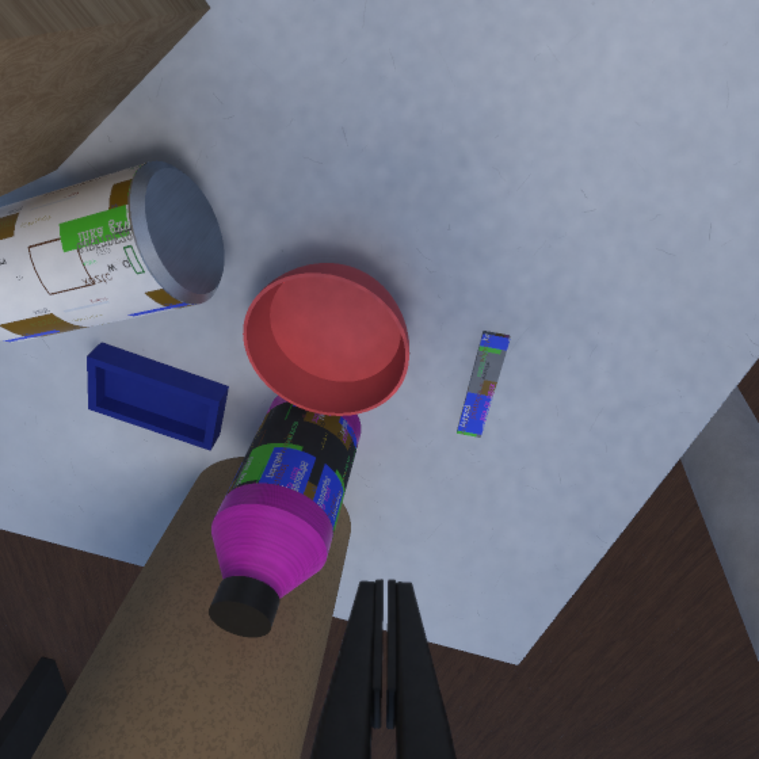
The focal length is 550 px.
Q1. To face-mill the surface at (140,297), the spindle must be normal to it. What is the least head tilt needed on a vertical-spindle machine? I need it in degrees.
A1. 27°

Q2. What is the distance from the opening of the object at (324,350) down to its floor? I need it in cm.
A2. 2.3 centimetres

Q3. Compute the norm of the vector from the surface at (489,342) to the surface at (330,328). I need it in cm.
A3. 8.9 centimetres

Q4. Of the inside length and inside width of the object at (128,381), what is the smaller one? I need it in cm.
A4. 3.5 centimetres

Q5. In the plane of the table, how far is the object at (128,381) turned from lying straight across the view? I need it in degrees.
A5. 18°

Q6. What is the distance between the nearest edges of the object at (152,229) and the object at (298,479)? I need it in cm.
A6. 8.3 centimetres

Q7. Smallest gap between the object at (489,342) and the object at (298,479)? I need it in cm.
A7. 6.2 centimetres

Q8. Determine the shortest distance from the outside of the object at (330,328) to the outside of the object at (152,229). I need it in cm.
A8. 1.8 centimetres

